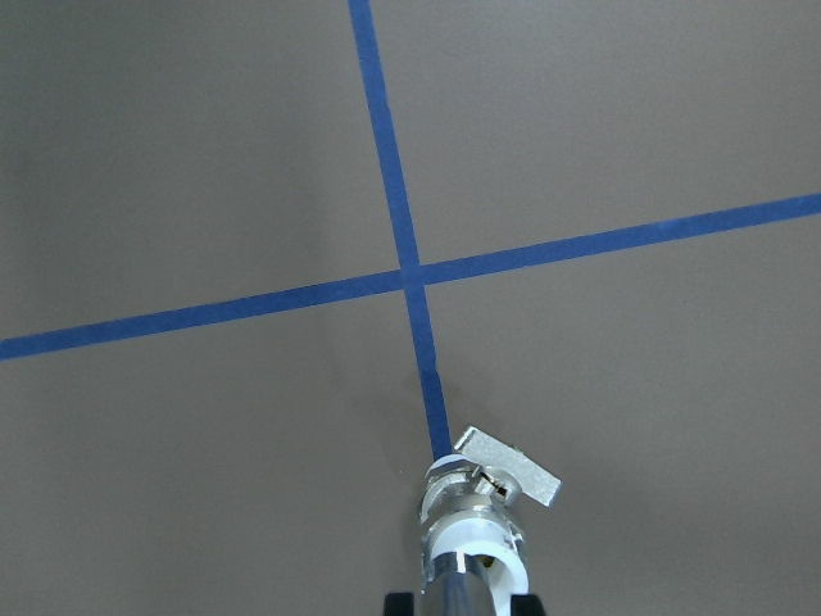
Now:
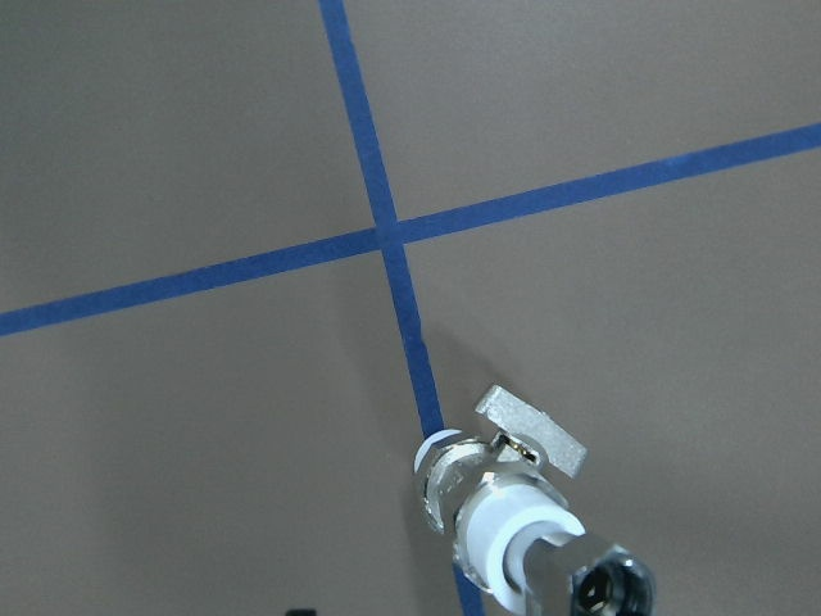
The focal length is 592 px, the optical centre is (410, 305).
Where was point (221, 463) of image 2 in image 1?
[249, 473]
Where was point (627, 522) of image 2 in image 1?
[609, 540]
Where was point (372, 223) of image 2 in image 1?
[397, 266]
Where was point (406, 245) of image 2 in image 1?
[426, 287]
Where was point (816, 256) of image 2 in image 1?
[783, 313]
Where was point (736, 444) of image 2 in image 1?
[708, 474]
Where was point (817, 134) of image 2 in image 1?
[789, 208]
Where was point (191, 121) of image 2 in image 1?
[240, 167]
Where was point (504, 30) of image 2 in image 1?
[522, 103]
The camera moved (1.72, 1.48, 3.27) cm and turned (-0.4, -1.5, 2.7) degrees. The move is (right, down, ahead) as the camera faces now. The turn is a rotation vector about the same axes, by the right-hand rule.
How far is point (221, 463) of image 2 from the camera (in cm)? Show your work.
Match in image 1: (249, 473)
Lens distortion: small
Without the rotation = (249, 473) rotated by (0.4, 1.5, -2.7) degrees = (274, 474)
Parallax in x = 274 - 221 = 53 px
Pixels from centre = 274 - 410 = -136 px
Depth = (focal length × move right - pixels from centre × move ahead) / parallax = (592 × 1.72 - (-136) × 3.27) / 53 = (1018.24 - (-444.72)) / 53 = 1462.96 / 53 = 27.6 cm
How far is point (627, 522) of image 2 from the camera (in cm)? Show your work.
Match in image 1: (609, 540)
Lens distortion: small
Without the rotation = (609, 540) rotated by (0.4, 1.5, -2.7) degrees = (637, 527)
Parallax in x = 637 - 627 = 10 px
Pixels from centre = 637 - 410 = 227 px
Depth = (focal length × move right - pixels from centre × move ahead) / parallax = (592 × 1.72 - 227 × 3.27) / 10 = (1018.24 - 742.29) / 10 = 275.95 / 10 = 27.6 cm
